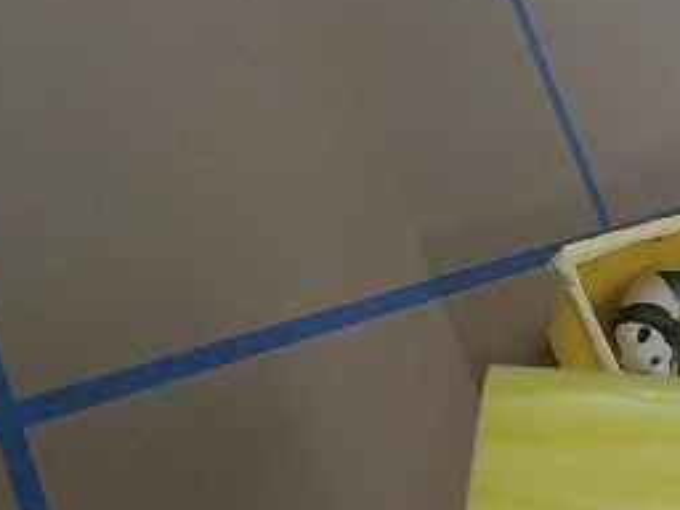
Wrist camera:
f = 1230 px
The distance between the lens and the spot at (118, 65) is twenty-one inches.
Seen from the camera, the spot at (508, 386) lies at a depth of seven inches.
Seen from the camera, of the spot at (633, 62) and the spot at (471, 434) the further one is the spot at (633, 62).
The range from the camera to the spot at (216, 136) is twenty-two inches.
